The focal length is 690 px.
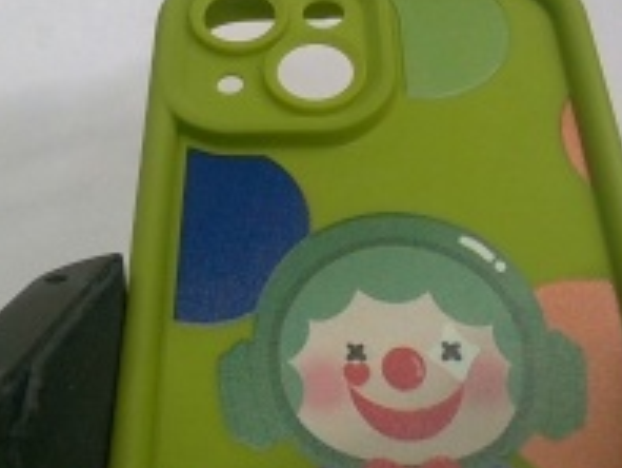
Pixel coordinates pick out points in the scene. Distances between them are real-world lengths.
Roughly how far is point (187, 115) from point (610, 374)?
6.8cm

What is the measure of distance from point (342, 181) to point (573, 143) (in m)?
0.034

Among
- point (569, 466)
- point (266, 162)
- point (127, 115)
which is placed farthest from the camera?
point (127, 115)

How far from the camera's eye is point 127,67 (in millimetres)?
213

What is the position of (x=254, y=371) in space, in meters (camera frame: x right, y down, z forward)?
(-0.007, 0.018, 0.087)

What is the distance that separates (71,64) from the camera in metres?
0.208

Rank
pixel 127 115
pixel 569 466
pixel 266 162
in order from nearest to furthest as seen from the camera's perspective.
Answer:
pixel 569 466
pixel 266 162
pixel 127 115

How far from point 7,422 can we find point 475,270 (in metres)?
0.060

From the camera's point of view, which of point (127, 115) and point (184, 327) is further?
point (127, 115)

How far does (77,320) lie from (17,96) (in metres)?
0.140

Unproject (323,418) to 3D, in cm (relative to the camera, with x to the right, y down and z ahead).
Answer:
(0.2, 2.3, 8.4)

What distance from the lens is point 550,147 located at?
101 millimetres

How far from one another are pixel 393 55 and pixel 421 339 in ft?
0.146

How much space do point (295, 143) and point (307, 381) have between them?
0.116ft

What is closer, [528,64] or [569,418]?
[569,418]

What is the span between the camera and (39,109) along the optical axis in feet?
0.642

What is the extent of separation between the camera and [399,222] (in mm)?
96

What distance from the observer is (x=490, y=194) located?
97mm

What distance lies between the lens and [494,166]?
3.91 inches

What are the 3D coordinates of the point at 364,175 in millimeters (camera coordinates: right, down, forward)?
(8, -8, 99)

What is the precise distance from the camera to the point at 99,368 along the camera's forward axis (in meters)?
0.082

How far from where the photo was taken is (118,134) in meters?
0.199

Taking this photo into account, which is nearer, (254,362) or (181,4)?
(254,362)
